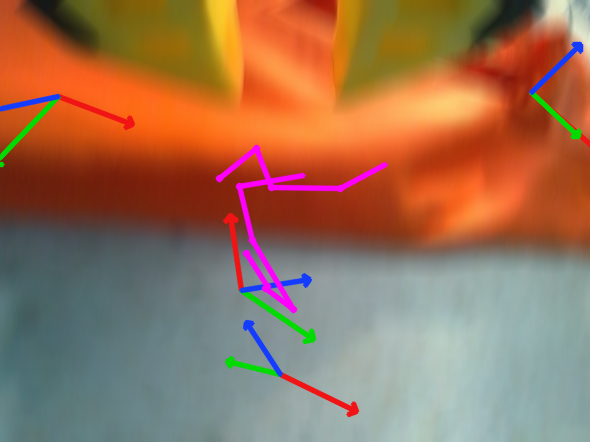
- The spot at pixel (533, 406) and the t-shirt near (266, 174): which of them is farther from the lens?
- the spot at pixel (533, 406)
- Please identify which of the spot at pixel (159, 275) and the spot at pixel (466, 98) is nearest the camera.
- The spot at pixel (159, 275) is nearer.
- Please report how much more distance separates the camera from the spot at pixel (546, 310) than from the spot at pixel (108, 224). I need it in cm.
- It's 12.7 cm deeper.
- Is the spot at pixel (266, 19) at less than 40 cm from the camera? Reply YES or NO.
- YES
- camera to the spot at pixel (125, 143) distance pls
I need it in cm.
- Around 10.8 cm.
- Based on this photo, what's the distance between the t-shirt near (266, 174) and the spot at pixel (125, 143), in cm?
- Roughly 4.7 cm.
